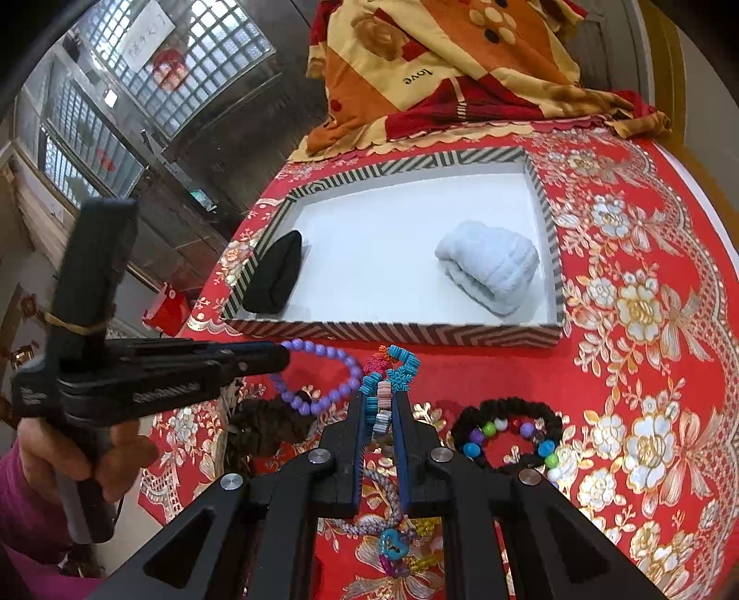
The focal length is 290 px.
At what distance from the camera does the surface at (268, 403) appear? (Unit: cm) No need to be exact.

23 centimetres

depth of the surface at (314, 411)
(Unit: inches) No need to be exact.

8 inches

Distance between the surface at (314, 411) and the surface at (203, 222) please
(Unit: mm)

1282 millimetres

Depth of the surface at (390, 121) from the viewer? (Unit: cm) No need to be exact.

41 centimetres

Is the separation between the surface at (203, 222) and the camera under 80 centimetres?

no

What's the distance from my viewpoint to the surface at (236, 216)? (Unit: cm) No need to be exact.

116 centimetres

